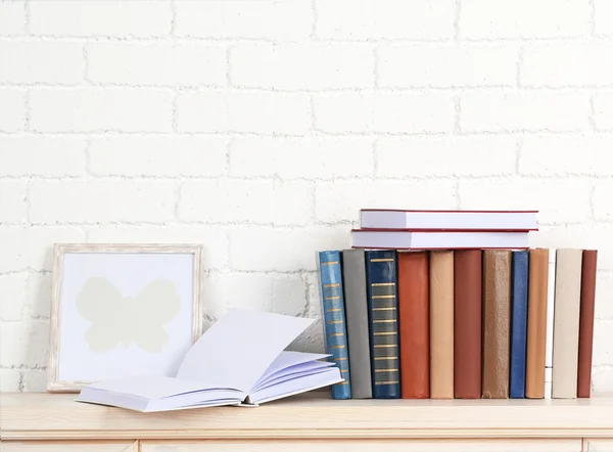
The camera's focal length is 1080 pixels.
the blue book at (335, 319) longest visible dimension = 0.20 m
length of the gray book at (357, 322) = 0.20 m
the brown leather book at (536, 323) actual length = 0.20 m
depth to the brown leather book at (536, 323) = 1.46 m
